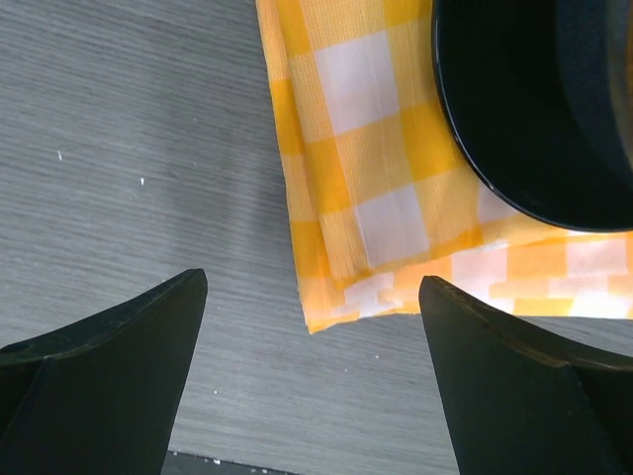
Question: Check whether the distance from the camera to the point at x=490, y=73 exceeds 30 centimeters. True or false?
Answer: False

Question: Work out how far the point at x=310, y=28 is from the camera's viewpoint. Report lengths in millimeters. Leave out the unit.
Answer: 134

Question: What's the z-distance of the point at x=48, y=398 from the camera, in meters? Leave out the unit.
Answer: 0.064

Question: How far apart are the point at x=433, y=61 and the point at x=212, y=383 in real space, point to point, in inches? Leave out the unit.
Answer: 7.6

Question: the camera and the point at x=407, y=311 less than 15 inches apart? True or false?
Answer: True

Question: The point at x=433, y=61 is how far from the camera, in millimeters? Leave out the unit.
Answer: 136

